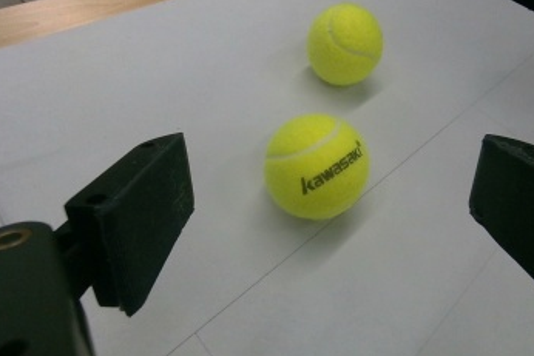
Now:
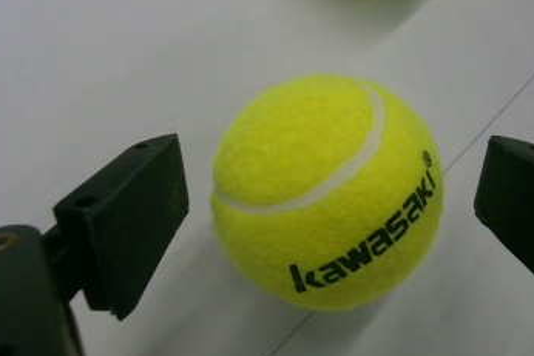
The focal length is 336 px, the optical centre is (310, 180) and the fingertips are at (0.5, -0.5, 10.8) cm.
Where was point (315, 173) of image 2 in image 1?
[312, 140]
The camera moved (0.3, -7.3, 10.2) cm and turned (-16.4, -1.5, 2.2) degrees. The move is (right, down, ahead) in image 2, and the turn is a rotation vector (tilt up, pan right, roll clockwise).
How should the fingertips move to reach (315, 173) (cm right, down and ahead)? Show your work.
Match in image 1: (312, 140)
Lens distortion: small
With the camera's turn undone = (312, 140) rotated by (16.4, 1.5, -2.2) degrees = (318, 36)
Shift in y = 36 - 173 = -137 px
Pixels from centre = 36 - 180 = -144 px
Depth = (focal length * move down - pixels from centre * move ahead) / shift = (336 * (-7.3) - (-144) * 10.2) / (-137) = (-2452.8 - (-1468.8)) / (-137) = -984 / (-137) = 7.2 cm
Right of the camera = (x - centre x) * depth / focal length = (315 - 310) * 7.2 / 336 = 0.1 cm
Down from the camera = (y - centre y) * depth / focal length = (173 - 180) * 7.2 / 336 = -0.1 cm
From the fingertips = (right, down, depth) - fingertips = (0.1, -0.1, 7.2) - (0.5, -0.5, 10.8) = (-0.4, 0.4, -3.6) cm
Is that point where the fingertips would close? maybe
